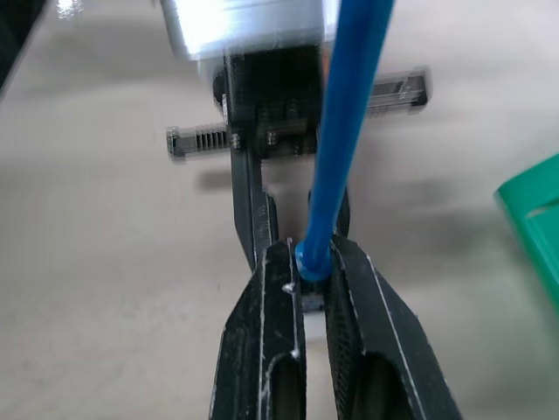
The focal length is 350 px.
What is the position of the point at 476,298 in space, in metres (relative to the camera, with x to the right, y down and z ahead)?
(0.076, 0.033, 0.128)

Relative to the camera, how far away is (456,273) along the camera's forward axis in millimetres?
133

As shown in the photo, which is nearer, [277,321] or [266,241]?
[277,321]

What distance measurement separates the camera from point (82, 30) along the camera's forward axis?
0.746 ft

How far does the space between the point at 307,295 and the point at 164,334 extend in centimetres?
7.2

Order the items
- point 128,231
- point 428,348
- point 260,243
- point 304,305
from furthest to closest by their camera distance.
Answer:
1. point 128,231
2. point 260,243
3. point 304,305
4. point 428,348

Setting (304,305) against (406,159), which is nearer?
(304,305)

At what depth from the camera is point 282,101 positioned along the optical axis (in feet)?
0.39

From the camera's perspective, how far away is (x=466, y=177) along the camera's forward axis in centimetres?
15.2

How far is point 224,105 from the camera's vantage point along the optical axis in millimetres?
125

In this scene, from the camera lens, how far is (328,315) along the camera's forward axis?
0.08m

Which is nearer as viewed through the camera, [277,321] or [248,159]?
[277,321]

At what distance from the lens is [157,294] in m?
0.14

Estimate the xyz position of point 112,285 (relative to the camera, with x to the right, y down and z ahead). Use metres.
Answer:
(-0.067, 0.031, 0.141)

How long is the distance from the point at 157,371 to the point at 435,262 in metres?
0.11

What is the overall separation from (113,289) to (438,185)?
0.474ft

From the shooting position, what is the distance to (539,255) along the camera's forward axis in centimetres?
11.4

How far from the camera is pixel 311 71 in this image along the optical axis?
0.11 metres

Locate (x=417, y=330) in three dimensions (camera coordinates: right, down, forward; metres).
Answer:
(0.026, 0.022, 0.063)

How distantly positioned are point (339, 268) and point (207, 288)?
2.97 inches

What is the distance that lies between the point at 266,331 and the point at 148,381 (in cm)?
8.6

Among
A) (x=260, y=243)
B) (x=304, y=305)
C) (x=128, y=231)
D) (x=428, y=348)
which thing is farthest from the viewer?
(x=128, y=231)

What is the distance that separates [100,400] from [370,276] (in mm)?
109
